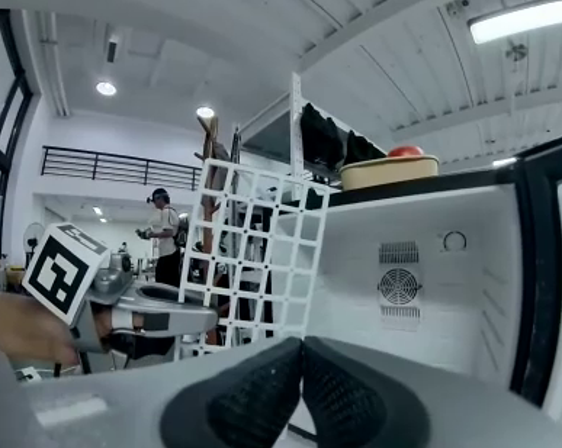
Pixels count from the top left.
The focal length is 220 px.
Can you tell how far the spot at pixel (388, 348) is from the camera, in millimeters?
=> 432 mm from the camera.
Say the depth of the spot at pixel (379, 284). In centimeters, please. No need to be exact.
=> Looks like 46 cm.
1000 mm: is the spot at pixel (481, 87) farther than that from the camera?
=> Yes
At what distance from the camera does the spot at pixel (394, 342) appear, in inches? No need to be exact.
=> Depth: 17 in.
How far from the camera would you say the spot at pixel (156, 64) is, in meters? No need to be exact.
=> Estimated at 1.76 m.
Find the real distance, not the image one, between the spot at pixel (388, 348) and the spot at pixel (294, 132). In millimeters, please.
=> Close to 877 mm.
